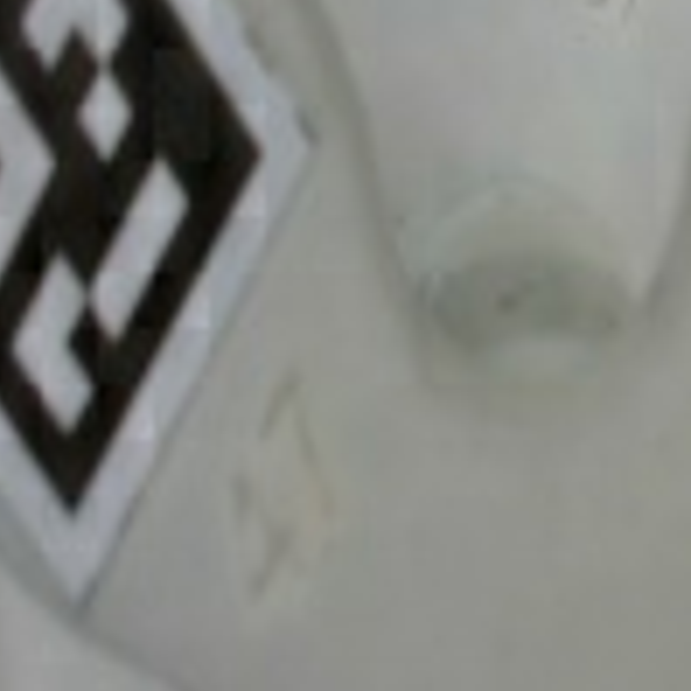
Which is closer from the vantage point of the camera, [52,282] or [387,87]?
[52,282]

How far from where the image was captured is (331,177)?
2.53 inches

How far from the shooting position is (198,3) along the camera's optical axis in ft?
0.20

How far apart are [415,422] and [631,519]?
1.3 centimetres

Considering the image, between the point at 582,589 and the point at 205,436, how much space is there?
2.6 cm

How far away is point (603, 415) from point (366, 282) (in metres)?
0.01

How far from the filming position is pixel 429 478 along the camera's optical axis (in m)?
0.06

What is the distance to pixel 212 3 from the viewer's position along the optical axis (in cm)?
6.2

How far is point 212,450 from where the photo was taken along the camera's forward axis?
0.07 metres

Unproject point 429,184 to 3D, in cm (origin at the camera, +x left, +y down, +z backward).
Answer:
(-1.4, -1.5, -18.0)

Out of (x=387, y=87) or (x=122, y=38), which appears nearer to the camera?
(x=122, y=38)

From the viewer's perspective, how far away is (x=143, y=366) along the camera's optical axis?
0.253 feet

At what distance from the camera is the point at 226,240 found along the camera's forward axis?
68mm

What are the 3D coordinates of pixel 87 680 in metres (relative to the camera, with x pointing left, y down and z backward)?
(0.042, 0.031, -0.194)

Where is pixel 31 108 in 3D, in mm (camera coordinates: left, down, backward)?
(19, -8, -70)

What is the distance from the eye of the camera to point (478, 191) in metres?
0.18

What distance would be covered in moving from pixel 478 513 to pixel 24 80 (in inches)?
1.19

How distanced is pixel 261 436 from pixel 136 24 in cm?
1.6

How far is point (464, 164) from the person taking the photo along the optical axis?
17.9 centimetres
